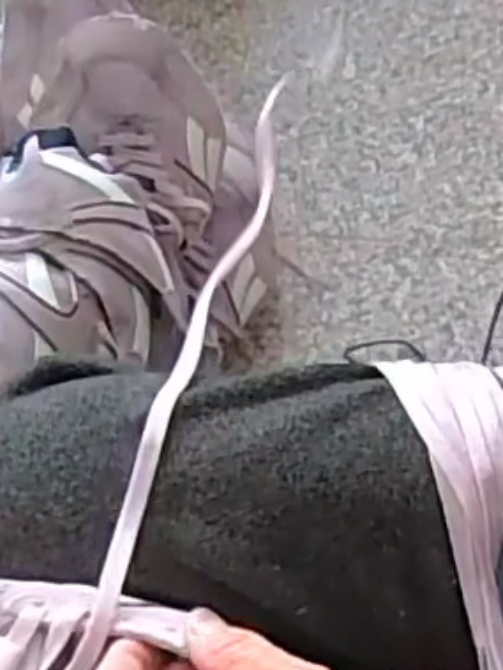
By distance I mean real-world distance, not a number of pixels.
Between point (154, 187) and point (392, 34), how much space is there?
1.408ft

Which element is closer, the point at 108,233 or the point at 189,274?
the point at 108,233

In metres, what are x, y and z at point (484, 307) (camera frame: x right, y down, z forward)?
(0.218, -0.026, 0.924)

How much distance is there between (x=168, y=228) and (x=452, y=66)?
17.52 inches

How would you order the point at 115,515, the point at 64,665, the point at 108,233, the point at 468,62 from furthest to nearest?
the point at 468,62 → the point at 108,233 → the point at 115,515 → the point at 64,665

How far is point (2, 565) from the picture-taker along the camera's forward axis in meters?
0.401

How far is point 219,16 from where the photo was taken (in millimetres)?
1068

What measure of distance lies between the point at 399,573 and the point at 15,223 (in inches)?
15.10

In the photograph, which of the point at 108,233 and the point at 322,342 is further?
the point at 322,342

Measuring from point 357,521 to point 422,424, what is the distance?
52mm

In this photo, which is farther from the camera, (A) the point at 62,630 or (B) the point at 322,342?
(B) the point at 322,342

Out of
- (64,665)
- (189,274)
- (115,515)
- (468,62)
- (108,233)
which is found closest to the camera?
(64,665)

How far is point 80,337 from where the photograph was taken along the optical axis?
2.195ft

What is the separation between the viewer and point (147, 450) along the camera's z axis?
399mm

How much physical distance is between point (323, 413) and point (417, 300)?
526 mm

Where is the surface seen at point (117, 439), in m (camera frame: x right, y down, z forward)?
(-0.055, 0.043, 0.404)

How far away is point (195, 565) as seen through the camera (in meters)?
0.399

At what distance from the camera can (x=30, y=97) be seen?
0.762 metres

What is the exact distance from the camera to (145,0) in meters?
1.111

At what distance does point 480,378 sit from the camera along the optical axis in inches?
17.99

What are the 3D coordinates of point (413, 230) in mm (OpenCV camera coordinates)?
(159, -103, 965)

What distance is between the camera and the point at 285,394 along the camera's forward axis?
1.429 feet

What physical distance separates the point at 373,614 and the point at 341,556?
0.032 metres
